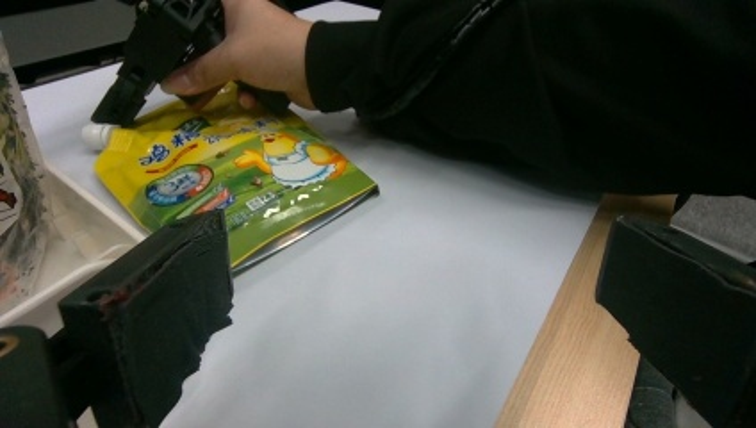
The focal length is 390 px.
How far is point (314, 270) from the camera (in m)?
0.223
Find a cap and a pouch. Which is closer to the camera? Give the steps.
Cap: pixel (97, 136), depth ≈ 29.4 cm
Pouch: pixel (241, 170), depth ≈ 25.3 cm
Comparison: 25.3 < 29.4
Closer to the camera: pouch
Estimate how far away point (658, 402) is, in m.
0.198
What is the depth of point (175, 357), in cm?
6.8
